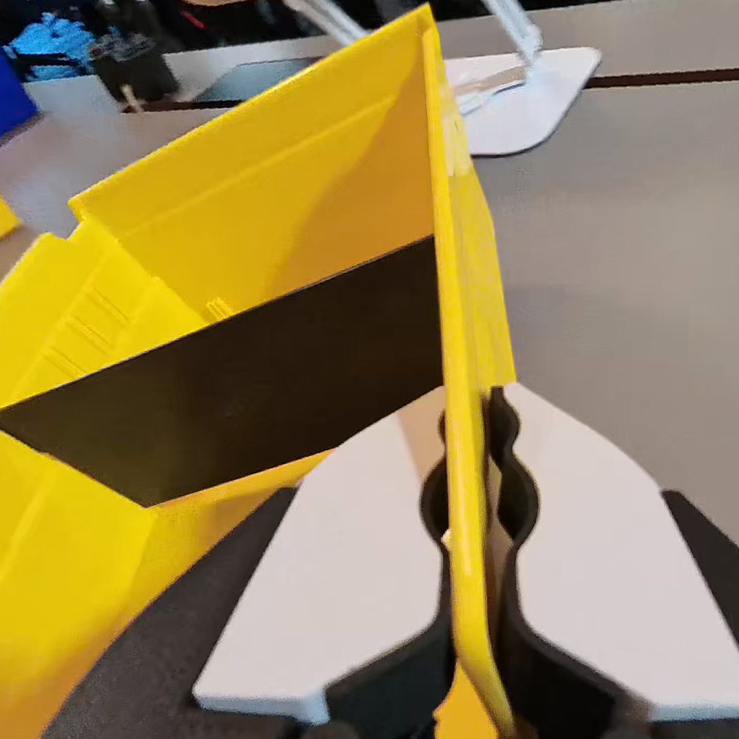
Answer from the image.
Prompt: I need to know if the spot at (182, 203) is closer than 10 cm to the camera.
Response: No.

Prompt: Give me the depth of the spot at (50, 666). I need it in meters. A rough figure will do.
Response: 0.24

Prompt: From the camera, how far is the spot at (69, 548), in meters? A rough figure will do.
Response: 0.26

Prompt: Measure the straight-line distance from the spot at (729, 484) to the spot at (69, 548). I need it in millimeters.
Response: 266

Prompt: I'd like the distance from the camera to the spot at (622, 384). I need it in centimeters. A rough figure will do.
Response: 25

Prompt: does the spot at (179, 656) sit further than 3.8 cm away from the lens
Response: Yes.

